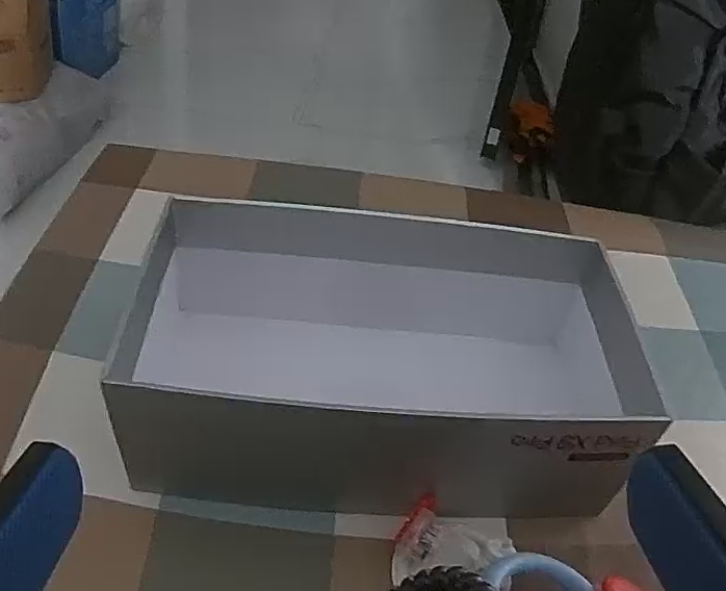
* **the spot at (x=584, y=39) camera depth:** 60.9 centimeters.
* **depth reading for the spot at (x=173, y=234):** 24.9 centimeters.
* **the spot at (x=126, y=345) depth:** 19.6 centimeters.
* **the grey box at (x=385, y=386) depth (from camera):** 26.4 centimeters.
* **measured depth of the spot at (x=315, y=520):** 21.8 centimeters.
